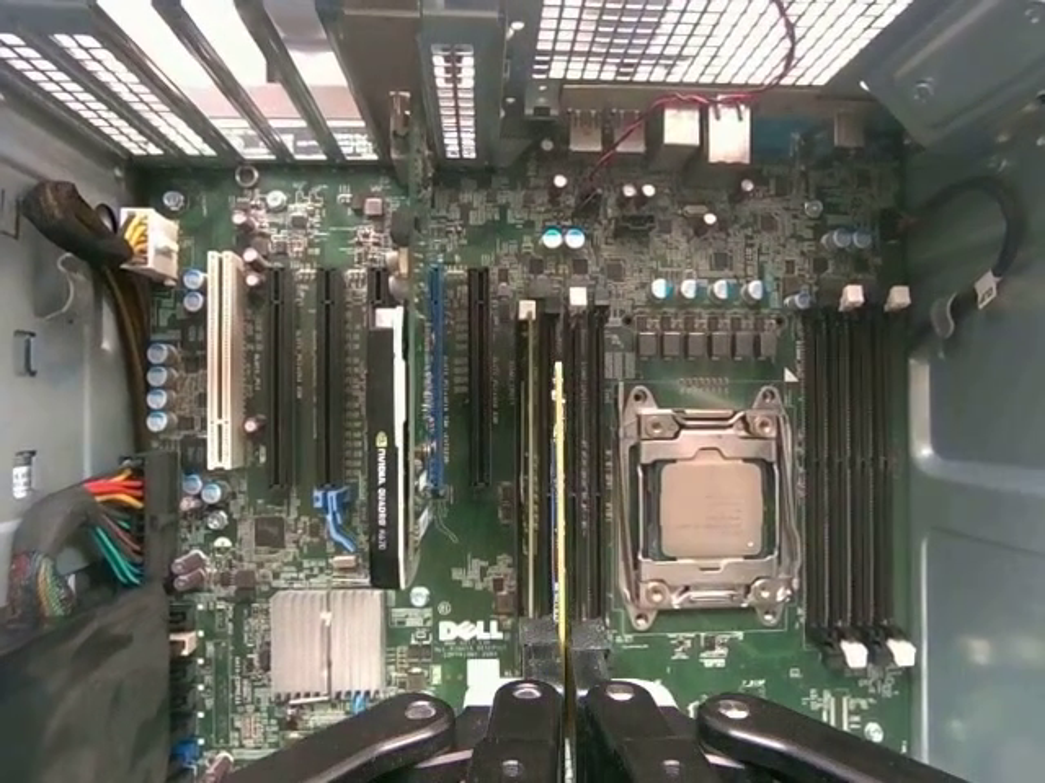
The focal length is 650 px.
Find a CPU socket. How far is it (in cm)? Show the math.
Location: (706, 522)
Opposite edges: (702, 410), (710, 608)
Size in the image = sqrt((710 - 702)^2 + (608 - 410)^2) = 198 px
True size: about 8.3 cm
Depth = focal length * true size / size in the image = 650 * 8.3 / 198 = 27.2 cm
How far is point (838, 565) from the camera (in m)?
0.276
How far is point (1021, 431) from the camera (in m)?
0.228
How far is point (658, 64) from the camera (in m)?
0.226
